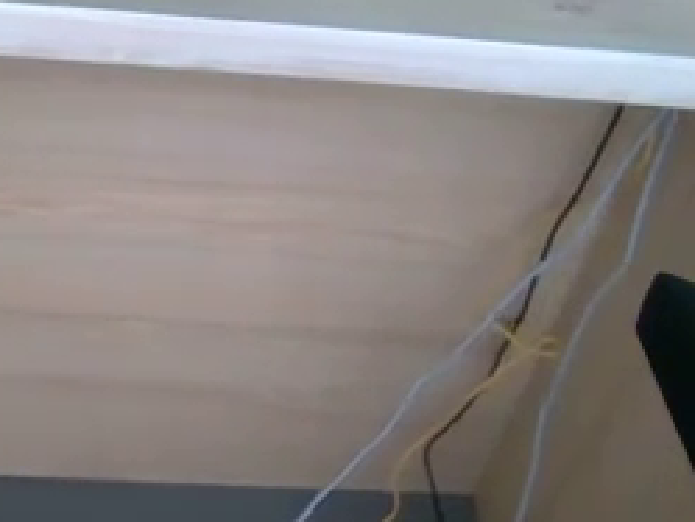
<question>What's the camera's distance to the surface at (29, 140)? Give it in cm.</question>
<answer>84.6 centimetres</answer>
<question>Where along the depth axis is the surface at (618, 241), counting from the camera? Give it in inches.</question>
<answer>37.1 inches</answer>
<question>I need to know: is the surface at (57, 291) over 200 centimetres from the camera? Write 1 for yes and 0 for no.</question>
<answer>0</answer>
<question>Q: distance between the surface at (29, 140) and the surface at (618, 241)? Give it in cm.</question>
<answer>57.3 centimetres</answer>
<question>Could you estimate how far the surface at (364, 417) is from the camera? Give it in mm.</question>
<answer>1153 millimetres</answer>
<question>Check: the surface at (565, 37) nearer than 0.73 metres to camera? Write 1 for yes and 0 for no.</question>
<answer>1</answer>
